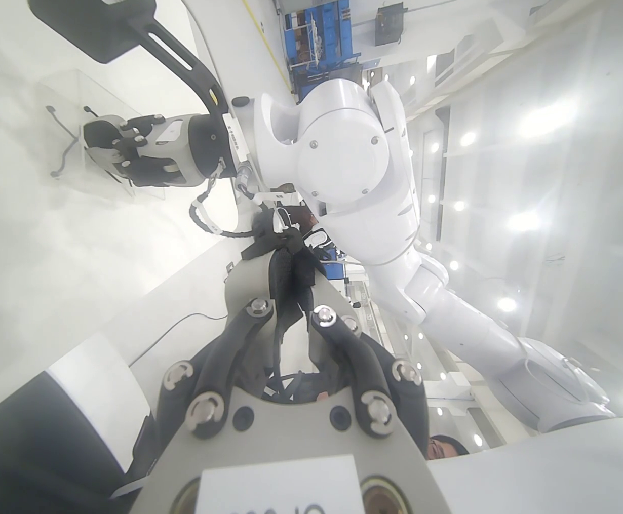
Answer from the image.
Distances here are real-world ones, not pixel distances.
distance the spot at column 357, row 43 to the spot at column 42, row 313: 6.52 m
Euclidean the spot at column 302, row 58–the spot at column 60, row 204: 6.19 m
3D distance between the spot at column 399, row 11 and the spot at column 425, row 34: 0.65 m
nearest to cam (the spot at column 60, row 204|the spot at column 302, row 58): The spot at column 60, row 204
